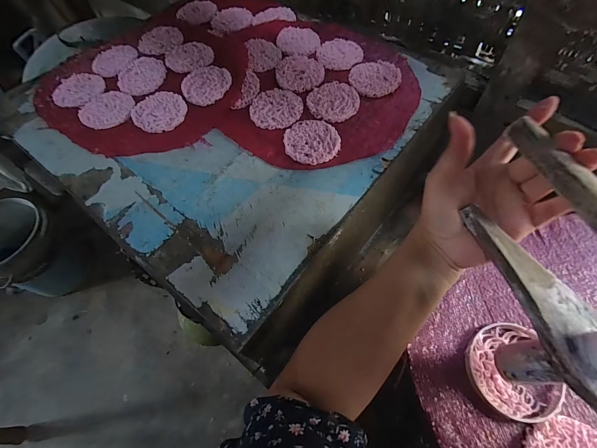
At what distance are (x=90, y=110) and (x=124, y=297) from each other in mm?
1041

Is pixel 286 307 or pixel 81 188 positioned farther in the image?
pixel 81 188

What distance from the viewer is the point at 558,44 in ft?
1.810

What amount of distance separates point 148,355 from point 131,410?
190 millimetres

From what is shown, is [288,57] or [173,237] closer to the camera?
[173,237]

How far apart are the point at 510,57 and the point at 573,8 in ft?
0.390

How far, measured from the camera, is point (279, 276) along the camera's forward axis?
33.8 cm

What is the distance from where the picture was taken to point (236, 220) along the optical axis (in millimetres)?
378

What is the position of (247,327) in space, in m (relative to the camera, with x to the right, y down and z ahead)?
(-0.052, 0.105, 0.312)

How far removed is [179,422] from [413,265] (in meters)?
1.215

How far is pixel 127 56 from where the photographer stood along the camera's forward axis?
538mm

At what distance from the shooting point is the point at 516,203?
252 mm

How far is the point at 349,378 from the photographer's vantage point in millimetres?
256

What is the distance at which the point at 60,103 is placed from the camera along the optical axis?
485 mm

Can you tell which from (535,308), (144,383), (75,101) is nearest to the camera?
(535,308)

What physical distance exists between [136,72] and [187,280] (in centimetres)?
38.6

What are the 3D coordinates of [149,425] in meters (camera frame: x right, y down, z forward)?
(-0.545, 0.739, 1.125)

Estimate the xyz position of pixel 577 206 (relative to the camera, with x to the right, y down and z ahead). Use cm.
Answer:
(17.9, -1.1, 19.7)

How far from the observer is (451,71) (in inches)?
19.31

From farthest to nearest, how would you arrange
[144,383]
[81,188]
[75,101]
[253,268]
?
[144,383], [75,101], [81,188], [253,268]

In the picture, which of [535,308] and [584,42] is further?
[584,42]

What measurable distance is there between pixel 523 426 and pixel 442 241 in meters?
0.197

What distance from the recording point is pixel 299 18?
589mm
